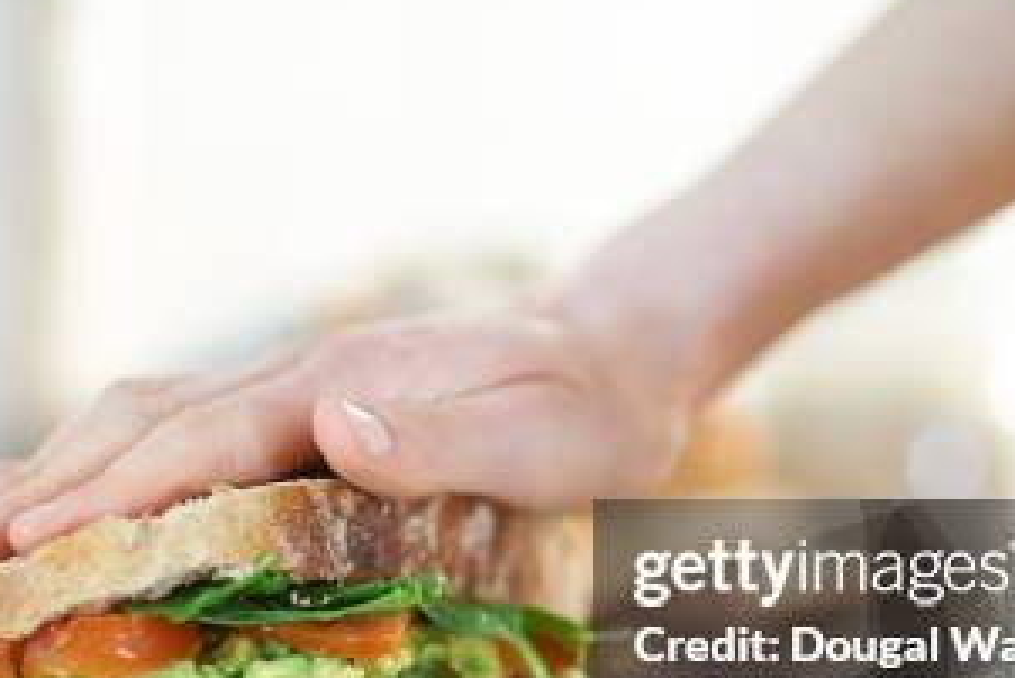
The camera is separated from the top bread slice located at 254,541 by 0.732 meters.
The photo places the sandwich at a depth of 0.741 meters.
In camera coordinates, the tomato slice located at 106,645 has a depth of 0.728 meters.
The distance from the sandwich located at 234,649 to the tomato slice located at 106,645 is 0.027 meters.
